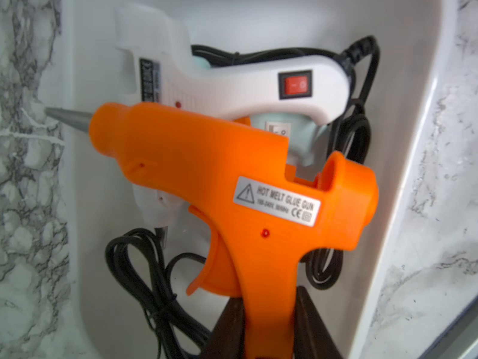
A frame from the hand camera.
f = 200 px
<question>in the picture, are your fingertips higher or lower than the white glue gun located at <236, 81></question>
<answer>lower</answer>
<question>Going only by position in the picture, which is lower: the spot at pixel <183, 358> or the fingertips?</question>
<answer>the spot at pixel <183, 358></answer>
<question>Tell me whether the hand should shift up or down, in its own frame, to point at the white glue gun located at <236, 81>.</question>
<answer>up</answer>
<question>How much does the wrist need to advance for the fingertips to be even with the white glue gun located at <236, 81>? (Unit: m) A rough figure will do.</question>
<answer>0.04 metres</answer>
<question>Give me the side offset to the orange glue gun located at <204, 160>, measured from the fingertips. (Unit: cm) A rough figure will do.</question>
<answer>left: 2 centimetres</answer>
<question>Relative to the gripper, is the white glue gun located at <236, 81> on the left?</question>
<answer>yes</answer>
